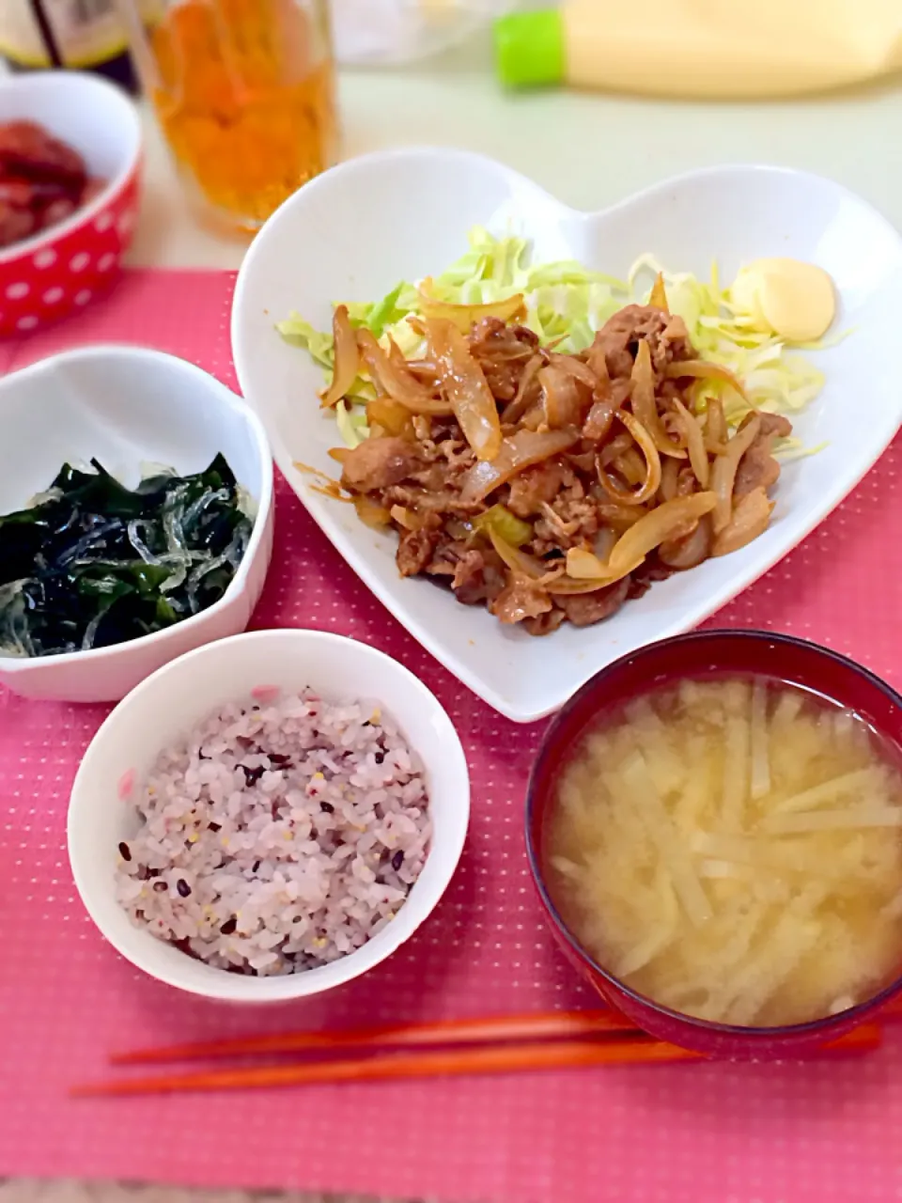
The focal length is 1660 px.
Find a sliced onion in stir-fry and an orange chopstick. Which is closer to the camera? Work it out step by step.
Sliced onion in stir-fry: pixel (640, 539), depth ≈ 50.9 cm
Orange chopstick: pixel (443, 1066), depth ≈ 45.4 cm
Depths: 45.4 < 50.9
Answer: orange chopstick
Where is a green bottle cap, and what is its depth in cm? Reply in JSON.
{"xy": [529, 48], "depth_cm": 68.9}
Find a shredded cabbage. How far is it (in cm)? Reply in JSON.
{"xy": [575, 322], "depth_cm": 58.2}
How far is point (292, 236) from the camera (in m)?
0.581
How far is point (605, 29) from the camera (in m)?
0.679
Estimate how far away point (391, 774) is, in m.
0.470
